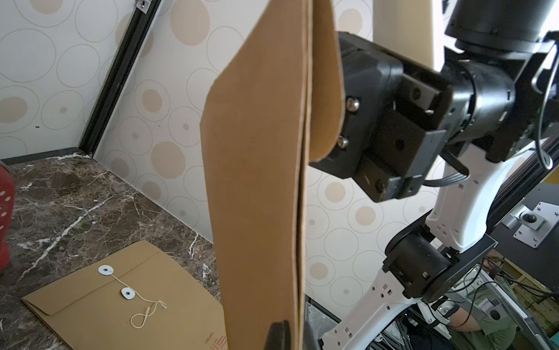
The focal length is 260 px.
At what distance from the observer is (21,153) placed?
0.618m

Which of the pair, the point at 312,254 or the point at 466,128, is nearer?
the point at 466,128

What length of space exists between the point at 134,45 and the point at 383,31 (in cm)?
73.9

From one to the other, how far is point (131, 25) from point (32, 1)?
0.225 metres

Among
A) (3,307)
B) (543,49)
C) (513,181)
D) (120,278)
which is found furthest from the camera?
(513,181)

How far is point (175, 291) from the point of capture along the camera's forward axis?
0.542m

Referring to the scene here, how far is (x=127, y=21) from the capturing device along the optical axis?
67.8 cm

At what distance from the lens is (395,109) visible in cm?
14.3

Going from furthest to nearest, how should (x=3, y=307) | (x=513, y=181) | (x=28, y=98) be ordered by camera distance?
(x=513, y=181) → (x=28, y=98) → (x=3, y=307)

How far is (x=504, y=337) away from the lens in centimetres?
123.0

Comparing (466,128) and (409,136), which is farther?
(466,128)

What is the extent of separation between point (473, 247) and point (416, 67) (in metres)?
0.355

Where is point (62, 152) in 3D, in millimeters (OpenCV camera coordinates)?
(-570, -54, 702)

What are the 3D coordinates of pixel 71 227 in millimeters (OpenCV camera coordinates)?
(-417, 100, 526)

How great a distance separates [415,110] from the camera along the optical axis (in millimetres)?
136

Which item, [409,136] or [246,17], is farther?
[246,17]

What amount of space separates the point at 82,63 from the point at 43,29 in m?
0.113

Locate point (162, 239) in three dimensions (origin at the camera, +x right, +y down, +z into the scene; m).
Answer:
(-0.290, 0.152, 0.646)

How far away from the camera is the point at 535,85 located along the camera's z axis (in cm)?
18.0

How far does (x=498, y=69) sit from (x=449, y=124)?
0.087 meters

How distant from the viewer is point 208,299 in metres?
0.573

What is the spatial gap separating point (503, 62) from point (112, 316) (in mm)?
587

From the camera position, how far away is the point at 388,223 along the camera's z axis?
0.736 meters
